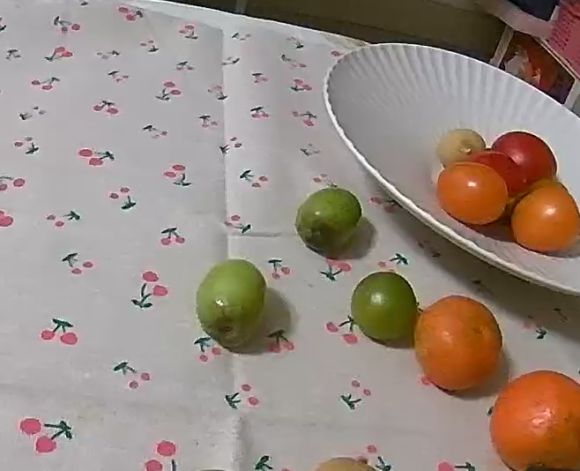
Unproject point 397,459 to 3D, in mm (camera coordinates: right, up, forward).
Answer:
(41, -80, 229)

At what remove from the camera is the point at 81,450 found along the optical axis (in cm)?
19.8

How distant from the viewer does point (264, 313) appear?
9.74 inches

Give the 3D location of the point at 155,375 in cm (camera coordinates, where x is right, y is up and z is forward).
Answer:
(-4.8, -4.9, 22.7)

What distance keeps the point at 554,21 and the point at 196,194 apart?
120.6 cm

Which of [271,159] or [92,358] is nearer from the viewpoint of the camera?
[92,358]

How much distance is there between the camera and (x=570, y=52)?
1.223 m

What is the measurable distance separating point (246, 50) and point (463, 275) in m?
0.207

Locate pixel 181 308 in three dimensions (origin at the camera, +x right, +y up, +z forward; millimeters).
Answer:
(-43, -28, 254)

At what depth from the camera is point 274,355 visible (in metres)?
0.249

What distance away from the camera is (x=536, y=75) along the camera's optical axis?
1.343 metres

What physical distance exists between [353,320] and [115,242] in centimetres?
10.6

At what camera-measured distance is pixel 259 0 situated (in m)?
1.353

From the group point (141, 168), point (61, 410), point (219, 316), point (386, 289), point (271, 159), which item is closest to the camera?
point (61, 410)

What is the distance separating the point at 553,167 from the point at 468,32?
1.258m

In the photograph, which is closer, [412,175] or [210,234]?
[210,234]

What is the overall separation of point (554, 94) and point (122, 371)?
1.271 meters

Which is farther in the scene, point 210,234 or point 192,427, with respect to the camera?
point 210,234

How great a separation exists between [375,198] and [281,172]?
50 mm

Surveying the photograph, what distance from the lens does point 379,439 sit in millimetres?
234

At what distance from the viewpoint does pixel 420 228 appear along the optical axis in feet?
1.086

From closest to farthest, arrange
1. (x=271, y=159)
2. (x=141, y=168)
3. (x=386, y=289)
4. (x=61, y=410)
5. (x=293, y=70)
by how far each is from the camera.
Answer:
(x=61, y=410)
(x=386, y=289)
(x=141, y=168)
(x=271, y=159)
(x=293, y=70)

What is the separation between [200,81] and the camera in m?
0.387
